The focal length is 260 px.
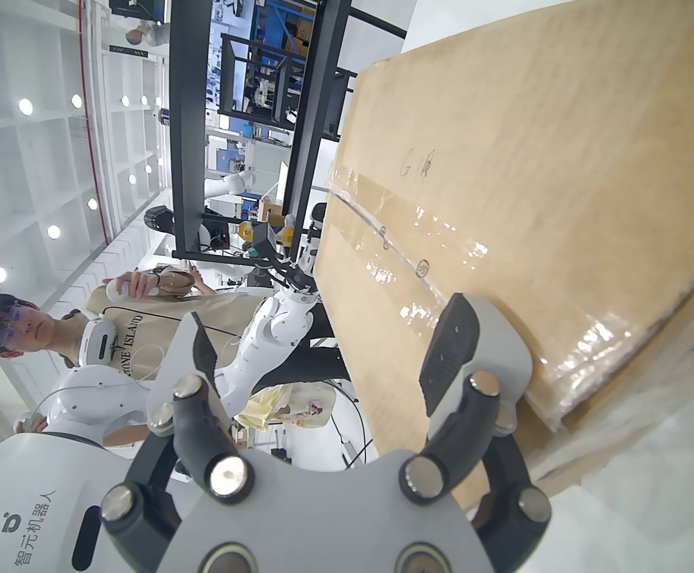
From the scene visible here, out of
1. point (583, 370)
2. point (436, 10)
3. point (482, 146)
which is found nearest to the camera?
point (583, 370)

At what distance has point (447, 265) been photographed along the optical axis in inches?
5.42

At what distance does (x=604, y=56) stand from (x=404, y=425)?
0.190 m

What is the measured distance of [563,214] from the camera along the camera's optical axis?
3.20 inches

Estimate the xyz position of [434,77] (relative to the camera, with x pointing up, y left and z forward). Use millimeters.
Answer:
(117, -51, 139)

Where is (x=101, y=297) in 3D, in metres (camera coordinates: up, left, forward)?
(-0.032, 0.812, 0.845)

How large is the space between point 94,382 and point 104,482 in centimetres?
19.1

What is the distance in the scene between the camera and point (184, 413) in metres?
0.069

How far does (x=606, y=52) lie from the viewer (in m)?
0.068

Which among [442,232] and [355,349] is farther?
[355,349]

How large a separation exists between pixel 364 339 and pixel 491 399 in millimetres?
157

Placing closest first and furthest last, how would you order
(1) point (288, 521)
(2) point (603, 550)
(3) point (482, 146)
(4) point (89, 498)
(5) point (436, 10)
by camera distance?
(1) point (288, 521), (3) point (482, 146), (2) point (603, 550), (4) point (89, 498), (5) point (436, 10)

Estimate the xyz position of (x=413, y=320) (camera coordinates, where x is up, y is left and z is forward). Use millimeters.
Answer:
(-21, -43, 159)

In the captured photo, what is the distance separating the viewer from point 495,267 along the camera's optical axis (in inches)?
4.02

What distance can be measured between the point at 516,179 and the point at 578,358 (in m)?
0.065

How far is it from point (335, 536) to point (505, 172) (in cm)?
12.6

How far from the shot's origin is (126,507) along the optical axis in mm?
61

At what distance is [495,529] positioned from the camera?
0.064 m

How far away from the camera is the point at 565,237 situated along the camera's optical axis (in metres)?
0.080

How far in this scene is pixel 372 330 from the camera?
0.690 feet

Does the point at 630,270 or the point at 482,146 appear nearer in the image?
the point at 630,270

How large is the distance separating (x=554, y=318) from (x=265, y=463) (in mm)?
93

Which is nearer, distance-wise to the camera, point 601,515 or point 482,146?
point 482,146
